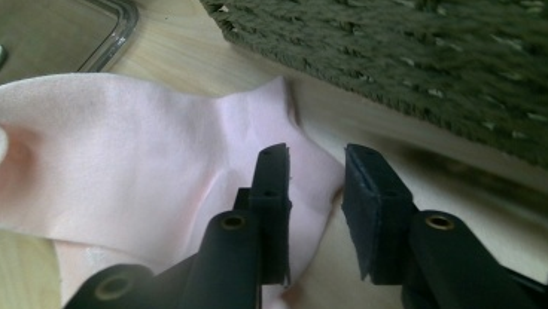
Between pixel (544, 127) and pixel (34, 251), the one closer to the camera is pixel (544, 127).
The depth of pixel (527, 107) is 8cm.
The distance from pixel (377, 291) to pixel (6, 281) is 19cm.
The camera is separated from pixel (73, 140) by 17cm.
The z-distance from the camera to pixel (6, 281) is 17cm.
